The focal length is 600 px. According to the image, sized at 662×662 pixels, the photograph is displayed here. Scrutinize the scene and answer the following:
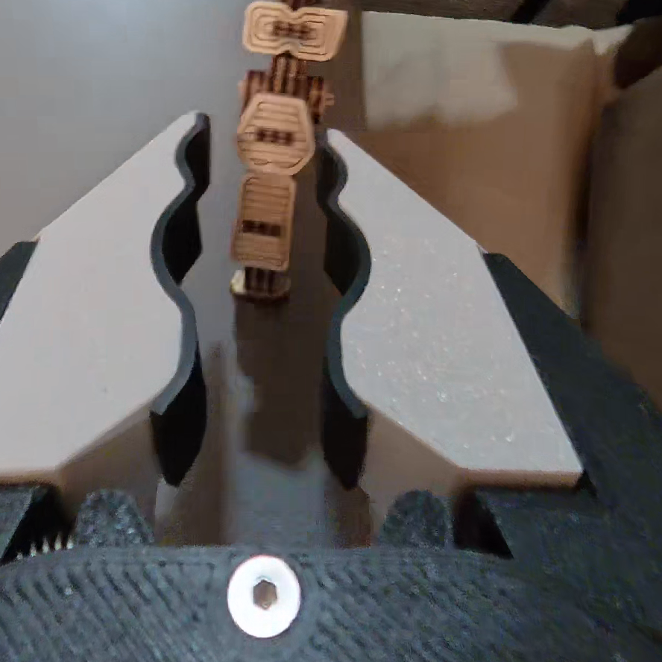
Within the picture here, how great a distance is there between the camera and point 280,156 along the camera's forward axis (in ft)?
0.43

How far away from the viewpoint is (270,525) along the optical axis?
0.17 m

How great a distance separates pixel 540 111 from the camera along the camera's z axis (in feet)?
0.85

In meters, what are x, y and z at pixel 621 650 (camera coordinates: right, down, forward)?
(0.022, 0.024, 0.057)

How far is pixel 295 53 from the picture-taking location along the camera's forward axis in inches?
5.12

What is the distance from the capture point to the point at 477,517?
2.82 inches

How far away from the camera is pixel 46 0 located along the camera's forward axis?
0.17m

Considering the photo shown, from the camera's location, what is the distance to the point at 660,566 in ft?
0.22

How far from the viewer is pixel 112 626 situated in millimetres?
54

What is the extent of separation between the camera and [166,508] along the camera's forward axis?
165 mm
